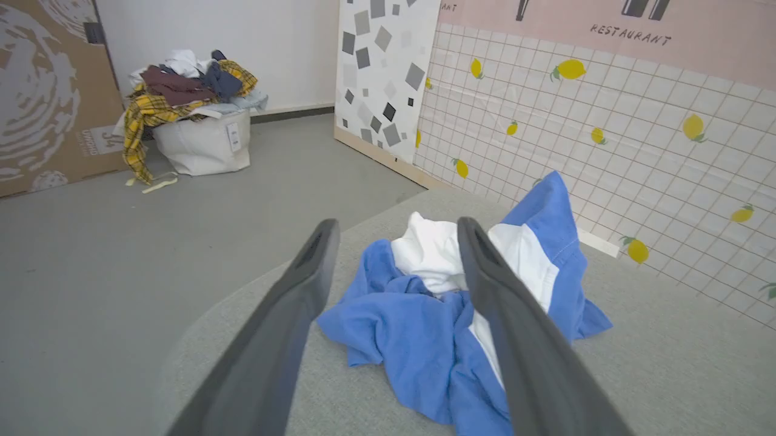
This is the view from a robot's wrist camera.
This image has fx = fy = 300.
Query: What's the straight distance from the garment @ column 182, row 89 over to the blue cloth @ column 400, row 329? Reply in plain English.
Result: As the crow flies, the garment @ column 182, row 89 to the blue cloth @ column 400, row 329 is 111.9 cm.
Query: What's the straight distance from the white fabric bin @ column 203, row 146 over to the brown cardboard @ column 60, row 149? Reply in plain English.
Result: As the crow flies, the white fabric bin @ column 203, row 146 to the brown cardboard @ column 60, row 149 is 46.1 cm.
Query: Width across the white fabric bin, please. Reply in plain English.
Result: The true width of the white fabric bin is 21.8 cm.
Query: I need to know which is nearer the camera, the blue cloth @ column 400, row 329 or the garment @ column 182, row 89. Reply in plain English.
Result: Of the blue cloth @ column 400, row 329 and the garment @ column 182, row 89, the one in front from the camera's view is the blue cloth.
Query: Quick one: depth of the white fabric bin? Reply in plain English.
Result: The camera is separated from the white fabric bin by 111.3 cm.
